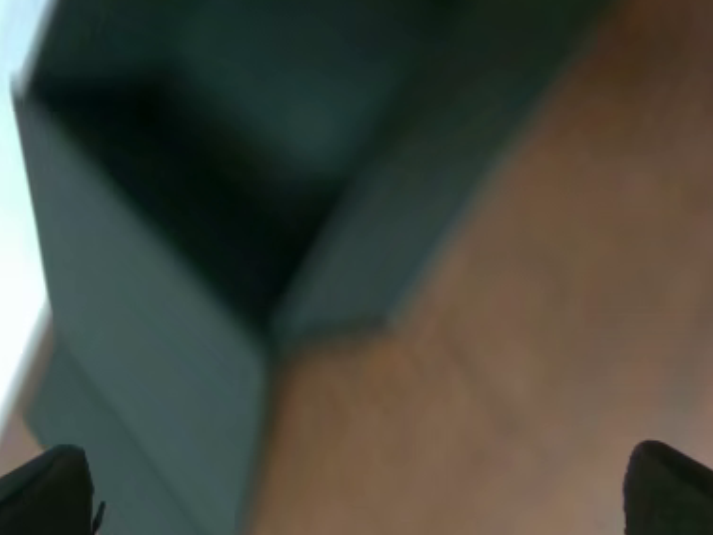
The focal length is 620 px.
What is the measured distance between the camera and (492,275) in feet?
0.809

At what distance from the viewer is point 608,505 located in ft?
0.736

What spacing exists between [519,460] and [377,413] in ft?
0.214

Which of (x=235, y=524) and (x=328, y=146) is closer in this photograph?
(x=328, y=146)

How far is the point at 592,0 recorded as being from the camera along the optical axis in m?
0.218

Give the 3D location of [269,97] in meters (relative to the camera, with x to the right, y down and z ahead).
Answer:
(-0.043, -0.085, 0.306)

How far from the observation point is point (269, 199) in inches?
12.07

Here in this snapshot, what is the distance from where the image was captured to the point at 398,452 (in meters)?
0.270

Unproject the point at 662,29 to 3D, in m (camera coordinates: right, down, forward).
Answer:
(0.107, -0.083, 0.213)

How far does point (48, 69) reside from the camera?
0.964ft

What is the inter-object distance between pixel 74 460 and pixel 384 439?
0.196 metres

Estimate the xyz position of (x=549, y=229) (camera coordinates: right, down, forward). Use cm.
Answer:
(7.3, -1.4, 23.5)

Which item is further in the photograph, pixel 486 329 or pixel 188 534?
pixel 188 534

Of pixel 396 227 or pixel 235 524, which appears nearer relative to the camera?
pixel 396 227

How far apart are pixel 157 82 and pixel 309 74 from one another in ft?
0.340

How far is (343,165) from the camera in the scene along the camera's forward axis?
0.284m

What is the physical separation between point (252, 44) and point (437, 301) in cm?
16.3

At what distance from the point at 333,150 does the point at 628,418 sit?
0.167 metres

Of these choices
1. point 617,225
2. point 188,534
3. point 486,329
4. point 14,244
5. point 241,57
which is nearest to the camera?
point 617,225

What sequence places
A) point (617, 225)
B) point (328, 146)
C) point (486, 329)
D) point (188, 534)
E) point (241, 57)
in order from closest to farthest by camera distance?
point (617, 225), point (486, 329), point (328, 146), point (241, 57), point (188, 534)

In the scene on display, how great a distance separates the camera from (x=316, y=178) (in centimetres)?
29.2

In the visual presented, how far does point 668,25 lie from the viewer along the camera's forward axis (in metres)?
0.212
